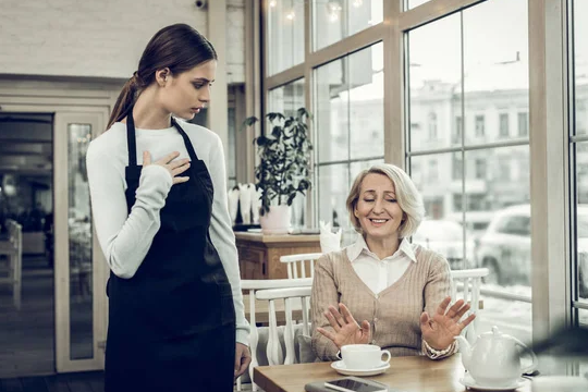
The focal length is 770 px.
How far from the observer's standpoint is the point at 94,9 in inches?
238

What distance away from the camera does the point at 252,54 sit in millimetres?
6649

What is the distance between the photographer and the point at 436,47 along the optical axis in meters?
4.49

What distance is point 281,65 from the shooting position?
6.41 meters

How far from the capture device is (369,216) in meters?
2.62

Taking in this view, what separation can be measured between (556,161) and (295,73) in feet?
10.1

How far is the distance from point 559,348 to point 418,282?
6.29 feet

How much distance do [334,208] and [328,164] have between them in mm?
334

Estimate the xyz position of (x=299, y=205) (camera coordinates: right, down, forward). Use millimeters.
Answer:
(48, 73, 6141)

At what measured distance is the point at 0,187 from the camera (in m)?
20.0

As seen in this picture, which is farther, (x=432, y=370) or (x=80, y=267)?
(x=80, y=267)

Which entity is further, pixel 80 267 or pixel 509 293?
pixel 80 267

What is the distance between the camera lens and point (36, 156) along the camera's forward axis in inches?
687

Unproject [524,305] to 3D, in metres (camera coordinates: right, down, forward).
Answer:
(3.55, 1.69, 11.90)

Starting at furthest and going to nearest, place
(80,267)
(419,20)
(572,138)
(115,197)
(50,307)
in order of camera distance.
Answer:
1. (50,307)
2. (80,267)
3. (419,20)
4. (572,138)
5. (115,197)

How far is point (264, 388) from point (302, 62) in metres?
4.18

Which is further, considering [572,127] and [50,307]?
[50,307]

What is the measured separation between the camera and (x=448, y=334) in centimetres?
215

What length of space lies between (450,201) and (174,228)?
97.1 ft

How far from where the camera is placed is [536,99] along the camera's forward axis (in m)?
3.28

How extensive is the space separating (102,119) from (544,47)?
154 inches

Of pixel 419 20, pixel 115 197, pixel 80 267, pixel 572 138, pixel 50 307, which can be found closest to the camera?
pixel 115 197

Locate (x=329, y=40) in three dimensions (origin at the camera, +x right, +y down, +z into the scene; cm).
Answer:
(25, -111, 554)
